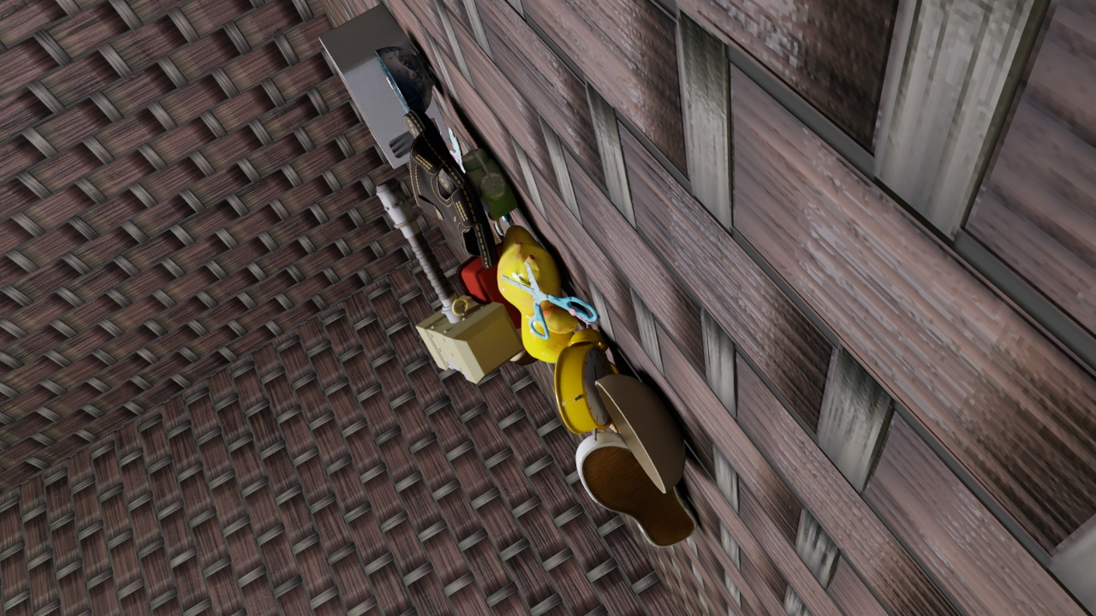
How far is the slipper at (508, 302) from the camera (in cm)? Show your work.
Edges: (512, 225), (514, 362)
Real size parallel to the image plane ~ 26.5 cm
Apparent size = sqrt((514 - 512)**2 + (362 - 225)**2) = 137 px
Focal length ~ 790 px
Depth = focal length * real size / apparent size = 790 * 26.5 / 137 = 152.8 cm
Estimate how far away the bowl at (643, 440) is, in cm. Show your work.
Edges: (609, 375), (680, 480)
Real size parallel to the image plane ~ 14.9 cm
Apparent size = sqrt((680 - 609)**2 + (480 - 375)**2) = 127 px
Depth = focal length * real size / apparent size = 790 * 14.9 / 127 = 92.7 cm
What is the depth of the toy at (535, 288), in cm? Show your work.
Edges: (507, 230), (560, 352)
Real size parallel to the image plane ~ 18.6 cm
Apparent size = sqrt((560 - 507)**2 + (352 - 230)**2) = 133 px
Depth = focal length * real size / apparent size = 790 * 18.6 / 133 = 110.5 cm
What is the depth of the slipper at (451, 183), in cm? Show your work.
Edges: (404, 116), (496, 261)
Real size parallel to the image plane ~ 24.0 cm
Apparent size = sqrt((496 - 404)**2 + (261 - 116)**2) = 172 px
Depth = focal length * real size / apparent size = 790 * 24.0 / 172 = 110.2 cm
